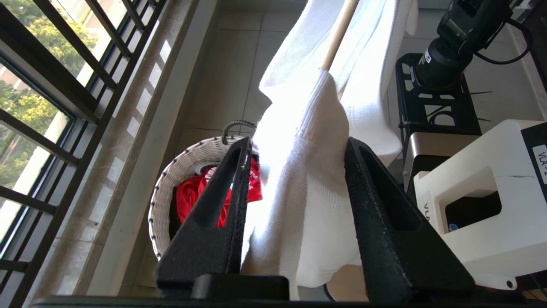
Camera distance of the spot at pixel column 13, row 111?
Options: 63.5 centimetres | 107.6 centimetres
63.5 centimetres
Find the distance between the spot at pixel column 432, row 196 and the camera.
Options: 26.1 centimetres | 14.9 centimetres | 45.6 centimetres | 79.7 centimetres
45.6 centimetres
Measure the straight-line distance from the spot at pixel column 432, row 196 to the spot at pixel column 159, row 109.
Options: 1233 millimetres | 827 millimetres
827 millimetres
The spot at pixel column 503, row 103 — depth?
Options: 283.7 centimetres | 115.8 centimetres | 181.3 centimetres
115.8 centimetres
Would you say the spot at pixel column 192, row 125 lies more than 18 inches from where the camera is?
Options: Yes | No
Yes
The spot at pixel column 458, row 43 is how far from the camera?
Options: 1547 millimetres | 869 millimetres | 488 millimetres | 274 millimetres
488 millimetres
